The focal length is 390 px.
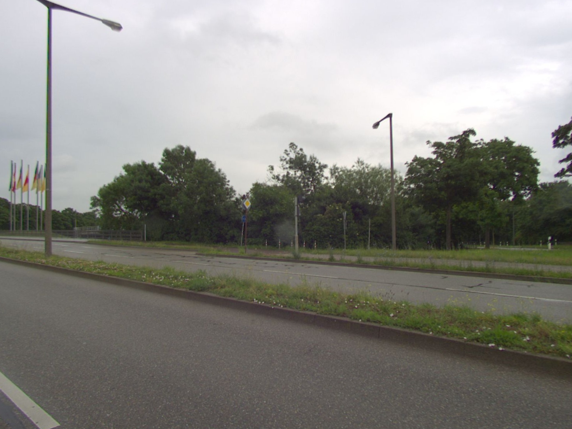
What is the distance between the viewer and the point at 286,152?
52.5 metres

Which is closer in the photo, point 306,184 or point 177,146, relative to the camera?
point 177,146

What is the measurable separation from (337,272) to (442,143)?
24968 millimetres

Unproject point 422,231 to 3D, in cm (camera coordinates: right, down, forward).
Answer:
(1514, 179, 4329)

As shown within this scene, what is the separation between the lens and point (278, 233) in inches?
1394

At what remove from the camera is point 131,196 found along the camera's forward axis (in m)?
39.0

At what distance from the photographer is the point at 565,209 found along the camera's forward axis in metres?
76.4

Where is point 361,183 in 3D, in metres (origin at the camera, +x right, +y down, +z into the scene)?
(7.70, -3.04, 39.80)

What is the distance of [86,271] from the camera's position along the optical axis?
10.7 m

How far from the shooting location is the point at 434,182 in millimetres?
31029

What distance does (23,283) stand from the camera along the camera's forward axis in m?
9.78

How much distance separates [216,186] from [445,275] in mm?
27083

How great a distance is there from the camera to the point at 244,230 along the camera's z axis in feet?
126

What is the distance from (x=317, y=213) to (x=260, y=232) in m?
6.51

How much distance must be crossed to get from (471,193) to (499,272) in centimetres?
2246

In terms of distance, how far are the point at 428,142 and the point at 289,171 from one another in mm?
22189

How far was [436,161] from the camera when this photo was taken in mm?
32451

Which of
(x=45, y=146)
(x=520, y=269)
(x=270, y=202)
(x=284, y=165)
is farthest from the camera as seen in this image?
(x=284, y=165)

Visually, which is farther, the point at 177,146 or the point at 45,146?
the point at 177,146

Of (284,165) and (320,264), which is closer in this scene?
(320,264)

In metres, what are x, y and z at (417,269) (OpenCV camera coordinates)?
(4.62, 1.89, 13.73)

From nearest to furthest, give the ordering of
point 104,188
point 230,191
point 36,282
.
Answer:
point 36,282 < point 230,191 < point 104,188

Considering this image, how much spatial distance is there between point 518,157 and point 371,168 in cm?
2027
